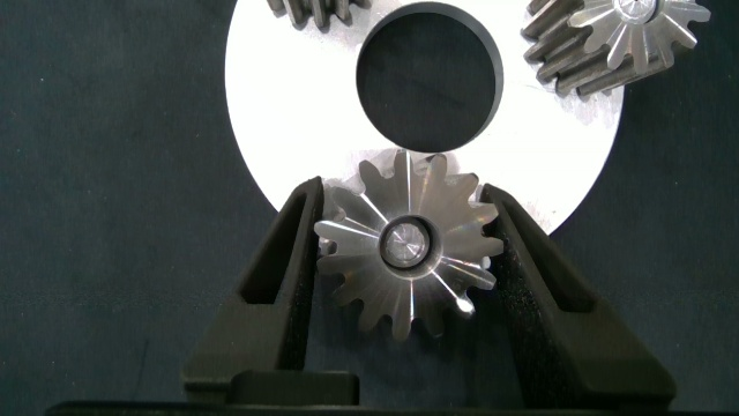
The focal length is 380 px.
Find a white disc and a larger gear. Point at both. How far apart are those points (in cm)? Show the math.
White disc: at (306, 133), depth ≈ 12.3 cm
Larger gear: at (413, 249), depth ≈ 10.1 cm
Gap in the image plane ≈ 4.8 cm
Depth gap = 12.3 - 10.1 = 2.2 cm
Straight-line distance = √(gap in the image plane² + depth gap²) = √(4.8² + 2.2²) = 5.3 cm
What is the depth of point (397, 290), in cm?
9.8
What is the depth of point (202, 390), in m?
0.064
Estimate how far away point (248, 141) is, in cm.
12.6
